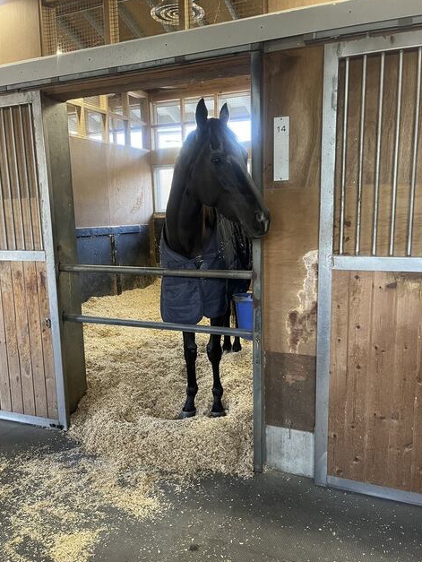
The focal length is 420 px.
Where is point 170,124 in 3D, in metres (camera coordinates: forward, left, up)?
(6.94, 0.66, 2.57)

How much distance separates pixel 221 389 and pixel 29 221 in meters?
1.44

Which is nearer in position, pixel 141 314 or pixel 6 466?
pixel 6 466

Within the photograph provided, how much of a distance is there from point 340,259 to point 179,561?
1.24 m

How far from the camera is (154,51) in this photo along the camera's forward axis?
1809 millimetres

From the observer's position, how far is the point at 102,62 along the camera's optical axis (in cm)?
192

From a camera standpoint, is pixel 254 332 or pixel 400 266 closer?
pixel 400 266

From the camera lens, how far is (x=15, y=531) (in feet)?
5.15

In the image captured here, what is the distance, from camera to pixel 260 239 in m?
1.81

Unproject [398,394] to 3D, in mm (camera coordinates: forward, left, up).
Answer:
(1638, -745, -453)

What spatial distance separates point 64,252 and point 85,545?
1.49 m

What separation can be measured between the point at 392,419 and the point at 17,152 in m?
2.27

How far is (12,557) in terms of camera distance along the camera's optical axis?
144 cm

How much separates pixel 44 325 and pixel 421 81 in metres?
2.12

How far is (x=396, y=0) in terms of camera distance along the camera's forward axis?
1.42 meters

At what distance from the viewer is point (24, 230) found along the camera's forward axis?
7.69ft

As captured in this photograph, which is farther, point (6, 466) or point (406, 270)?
point (6, 466)

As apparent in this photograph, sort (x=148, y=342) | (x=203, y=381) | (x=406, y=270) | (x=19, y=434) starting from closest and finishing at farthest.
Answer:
(x=406, y=270) → (x=19, y=434) → (x=203, y=381) → (x=148, y=342)

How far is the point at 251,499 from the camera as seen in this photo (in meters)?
1.72

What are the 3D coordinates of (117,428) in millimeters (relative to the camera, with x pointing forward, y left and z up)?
(2202, 494, -785)

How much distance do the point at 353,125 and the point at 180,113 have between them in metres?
5.67

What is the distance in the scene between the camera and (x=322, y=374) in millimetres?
1753

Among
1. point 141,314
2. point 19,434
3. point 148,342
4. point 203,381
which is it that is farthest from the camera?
point 141,314
